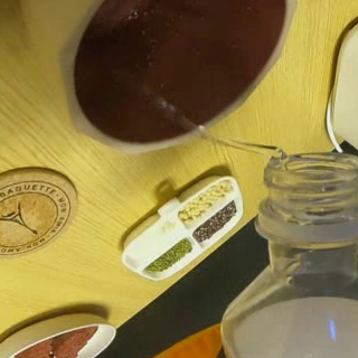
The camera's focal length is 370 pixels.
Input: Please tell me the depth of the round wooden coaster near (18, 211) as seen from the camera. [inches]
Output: 9.7 in
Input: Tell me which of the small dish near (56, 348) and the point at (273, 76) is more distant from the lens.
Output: the small dish near (56, 348)
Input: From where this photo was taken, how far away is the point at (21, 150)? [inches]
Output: 8.5 in
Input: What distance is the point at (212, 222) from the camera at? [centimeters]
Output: 42.0 cm
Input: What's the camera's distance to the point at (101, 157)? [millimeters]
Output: 274 mm
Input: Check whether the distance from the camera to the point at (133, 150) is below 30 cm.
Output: yes
